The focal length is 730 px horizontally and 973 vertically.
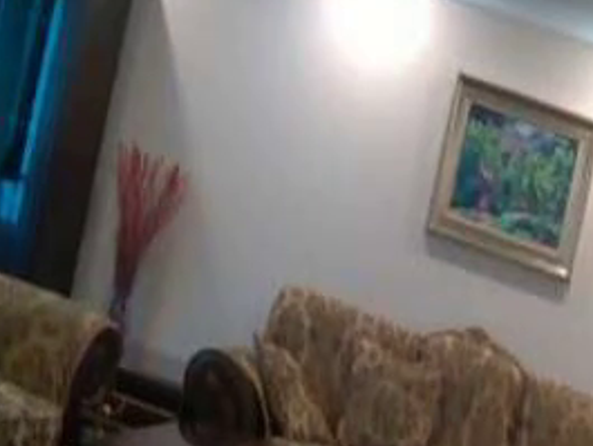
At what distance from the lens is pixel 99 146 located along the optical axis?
13.766 ft

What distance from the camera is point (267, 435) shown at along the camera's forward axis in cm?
298.2

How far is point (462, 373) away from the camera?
338.3 cm

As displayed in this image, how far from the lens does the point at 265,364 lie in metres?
3.118

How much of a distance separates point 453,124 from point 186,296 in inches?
61.32

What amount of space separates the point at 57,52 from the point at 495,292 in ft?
7.664

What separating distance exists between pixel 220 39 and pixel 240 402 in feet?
5.693

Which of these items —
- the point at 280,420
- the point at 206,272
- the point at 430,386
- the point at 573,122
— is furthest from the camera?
the point at 206,272

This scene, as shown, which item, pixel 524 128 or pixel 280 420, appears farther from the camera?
pixel 524 128

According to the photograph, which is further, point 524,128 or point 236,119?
point 236,119

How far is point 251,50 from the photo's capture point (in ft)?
13.449

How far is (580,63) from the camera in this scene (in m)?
3.699

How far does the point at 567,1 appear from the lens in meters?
3.731

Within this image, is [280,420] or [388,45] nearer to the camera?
[280,420]

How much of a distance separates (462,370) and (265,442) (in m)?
1.160

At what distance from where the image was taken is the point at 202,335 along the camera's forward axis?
3.920 meters

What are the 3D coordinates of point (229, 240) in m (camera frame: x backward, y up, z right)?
(-3.987, -0.079, -0.330)

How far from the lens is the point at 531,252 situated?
11.923 ft

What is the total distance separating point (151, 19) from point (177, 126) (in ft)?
1.535

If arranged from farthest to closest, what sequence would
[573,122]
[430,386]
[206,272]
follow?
1. [206,272]
2. [573,122]
3. [430,386]

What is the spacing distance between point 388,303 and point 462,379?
559mm

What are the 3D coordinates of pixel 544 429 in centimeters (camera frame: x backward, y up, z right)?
(-321.9, -71.8, 116.6)

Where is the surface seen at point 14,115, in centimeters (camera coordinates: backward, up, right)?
(-394.0, 37.2, -133.6)
